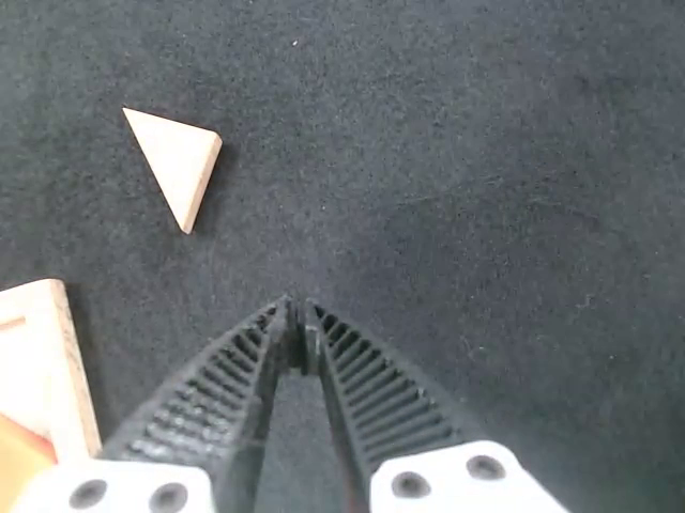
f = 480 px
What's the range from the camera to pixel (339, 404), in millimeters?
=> 93 mm.
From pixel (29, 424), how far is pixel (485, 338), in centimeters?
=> 15.4 cm.
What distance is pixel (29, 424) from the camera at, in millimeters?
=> 161 mm.
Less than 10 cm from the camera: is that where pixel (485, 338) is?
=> No.
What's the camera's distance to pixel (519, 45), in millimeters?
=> 166 mm.
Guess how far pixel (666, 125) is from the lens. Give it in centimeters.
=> 15.9 cm.
